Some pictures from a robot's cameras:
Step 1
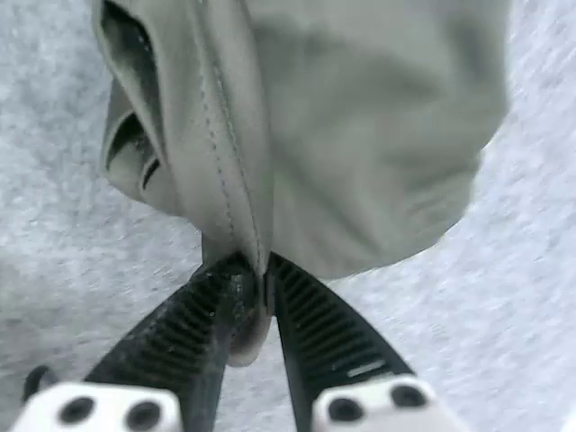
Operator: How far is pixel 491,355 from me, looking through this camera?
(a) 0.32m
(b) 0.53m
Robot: a
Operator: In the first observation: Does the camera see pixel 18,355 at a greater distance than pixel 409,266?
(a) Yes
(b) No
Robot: b
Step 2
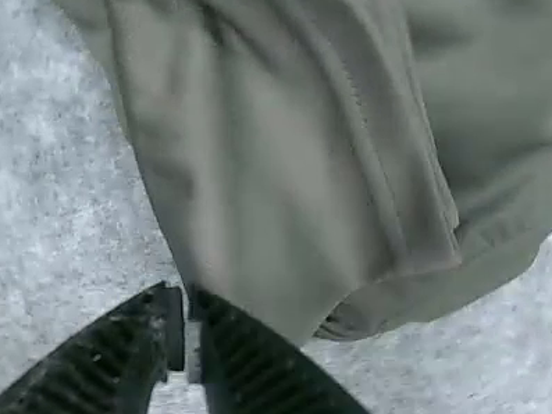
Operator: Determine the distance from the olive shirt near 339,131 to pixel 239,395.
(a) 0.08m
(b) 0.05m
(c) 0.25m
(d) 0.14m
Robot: a
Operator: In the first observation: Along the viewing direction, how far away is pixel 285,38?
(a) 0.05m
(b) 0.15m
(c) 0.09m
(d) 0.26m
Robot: b
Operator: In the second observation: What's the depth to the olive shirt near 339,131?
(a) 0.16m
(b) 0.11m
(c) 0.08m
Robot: a
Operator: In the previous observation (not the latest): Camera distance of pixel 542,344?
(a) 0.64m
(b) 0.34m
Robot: b
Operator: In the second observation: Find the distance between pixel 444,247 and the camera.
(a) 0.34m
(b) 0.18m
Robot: b
